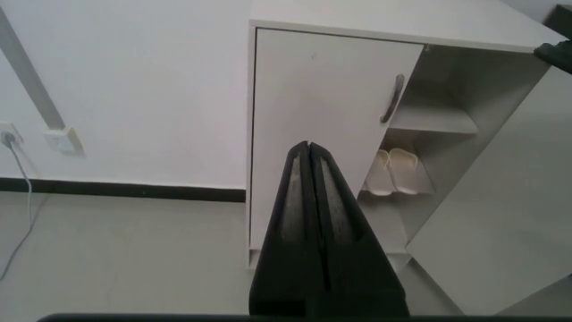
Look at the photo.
The point at (530, 263) lies at roughly 59.2 centimeters from the camera.
Relative to the camera, the point at (183, 25) sits at a depth of 66.0 centimeters.
The distance from the camera to the point at (395, 138) is 90.1 centimeters.
In this image, the depth of the point at (105, 220) is roughly 99.8 centimeters.
